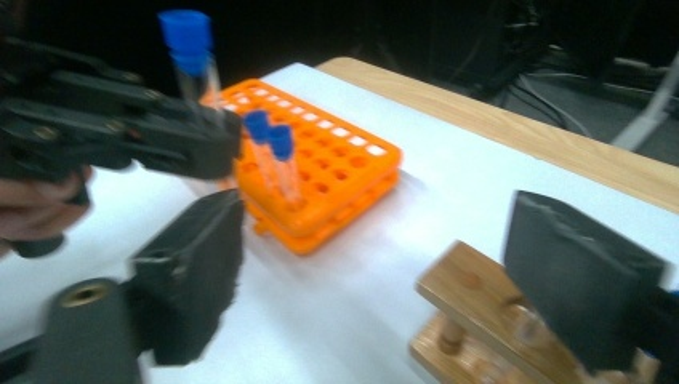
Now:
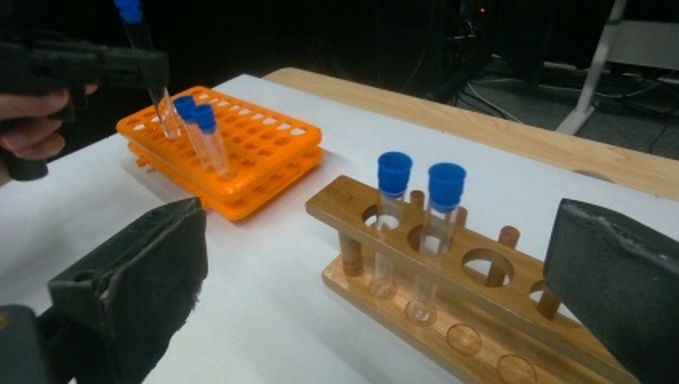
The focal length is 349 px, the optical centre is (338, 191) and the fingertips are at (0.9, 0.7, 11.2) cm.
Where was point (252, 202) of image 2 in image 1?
[320, 234]
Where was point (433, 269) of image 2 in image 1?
out of view
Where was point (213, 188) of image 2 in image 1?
[280, 216]
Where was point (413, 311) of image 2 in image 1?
out of view
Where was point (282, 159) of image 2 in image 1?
[360, 186]
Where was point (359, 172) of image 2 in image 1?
[437, 199]
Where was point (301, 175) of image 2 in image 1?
[374, 201]
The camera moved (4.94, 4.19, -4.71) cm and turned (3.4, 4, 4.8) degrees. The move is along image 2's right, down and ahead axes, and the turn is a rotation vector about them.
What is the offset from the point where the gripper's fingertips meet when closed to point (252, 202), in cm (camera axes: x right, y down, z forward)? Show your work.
Same point in image 1: (320, 234)
Lens distortion: small
Without the rotation = (320, 234) rotated by (-3.4, -4, -4.8) degrees = (300, 258)
Disparity in y = 258 - 202 = 56 px
Pixels from centre = 258 - 191 = 67 px
Depth = (focal length * move down - pixels from centre * move ahead) / disparity = (349 * 4.19 - 67 * (-4.71)) / 56 = (1462.31 - (-315.57)) / 56 = 1777.88 / 56 = 31.7 cm
Right of the camera = (x - centre x) * depth / focal length = (252 - 338) * 31.7 / 349 = -7.8 cm
Down from the camera = (y - centre y) * depth / focal length = (202 - 191) * 31.7 / 349 = 1.0 cm
From the fingertips = (right, down, depth) - fingertips = (-7.8, 1.0, 31.7) - (0.9, 0.7, 11.2) = (-8.7, 0.3, 20.5) cm
Would the fingertips close on that exact spot? no
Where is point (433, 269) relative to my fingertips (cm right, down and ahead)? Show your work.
Same point in image 1: out of view, so can't triangulate
Depth: about 16.4 cm
Right of the camera = (x - centre x) * depth / focal length = (433 - 338) * 16.4 / 349 = 4.5 cm
Down from the camera = (y - centre y) * depth / focal length = (269 - 191) * 16.4 / 349 = 3.7 cm
From the fingertips = (right, down, depth) - fingertips = (4.5, 3.7, 16.4) - (0.9, 0.7, 11.2) = (3.6, 3.0, 5.2) cm
Would the fingertips close on that exact spot? no
